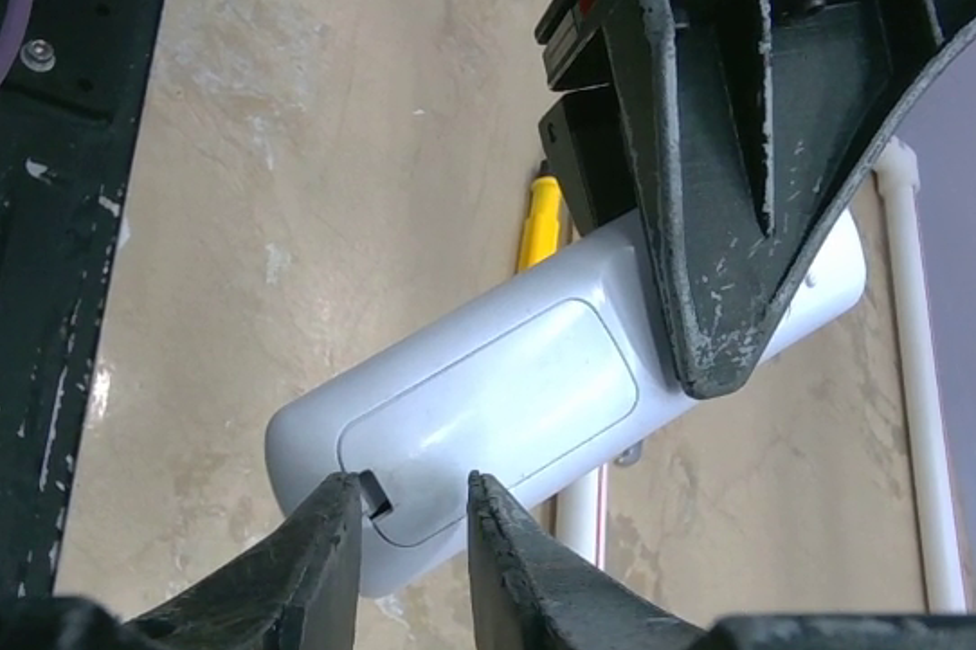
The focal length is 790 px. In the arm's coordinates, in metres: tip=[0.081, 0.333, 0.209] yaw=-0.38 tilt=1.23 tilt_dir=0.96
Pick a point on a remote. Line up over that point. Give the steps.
Remote: pixel (494, 398)
Where the gripper would land: (415, 491)
Offset right in the image: about 0.012 m
Offset up in the image: about 0.018 m
Image right, in the arm's axes = (cos(yaw), sin(yaw)) = (cos(-0.38), sin(-0.38)) = (0.929, -0.371)
Image up, in the arm's axes = (-sin(yaw), cos(yaw)) = (0.371, 0.929)
Move = offset right * image right + offset up * image up = 0.012 * (0.929, -0.371) + 0.018 * (0.371, 0.929) = (0.018, 0.012) m
Goal = tip + move = (0.081, 0.333) + (0.018, 0.012) = (0.099, 0.345) m
Distance to move = sqrt(0.018^2 + 0.012^2) = 0.022 m
Lined up to begin with (within 0.02 m)? 0.022 >= 0.02, so no
